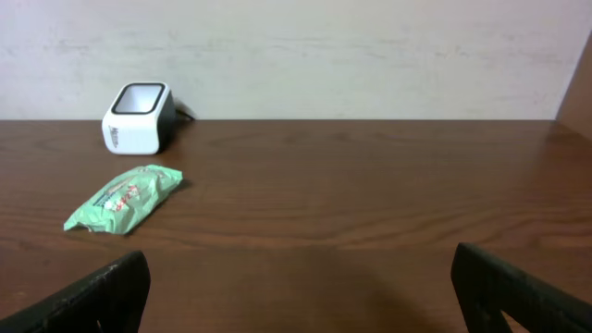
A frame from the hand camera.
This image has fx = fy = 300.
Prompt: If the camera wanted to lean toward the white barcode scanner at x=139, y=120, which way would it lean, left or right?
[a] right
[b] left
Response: [b] left

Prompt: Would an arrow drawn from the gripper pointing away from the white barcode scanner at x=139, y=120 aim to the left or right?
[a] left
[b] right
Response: [b] right

